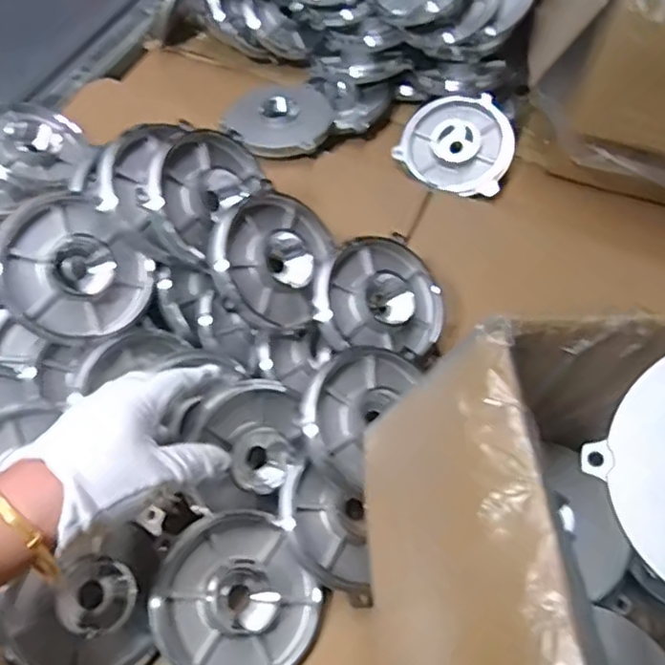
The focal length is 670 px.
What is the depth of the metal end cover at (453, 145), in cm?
72.4
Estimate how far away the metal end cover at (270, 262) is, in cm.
52.8
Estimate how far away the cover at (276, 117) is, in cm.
73.2
